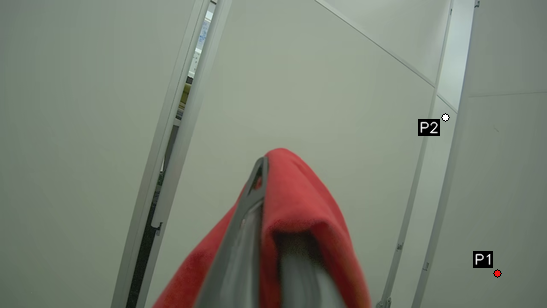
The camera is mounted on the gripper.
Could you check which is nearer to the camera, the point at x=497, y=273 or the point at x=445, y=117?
the point at x=497, y=273
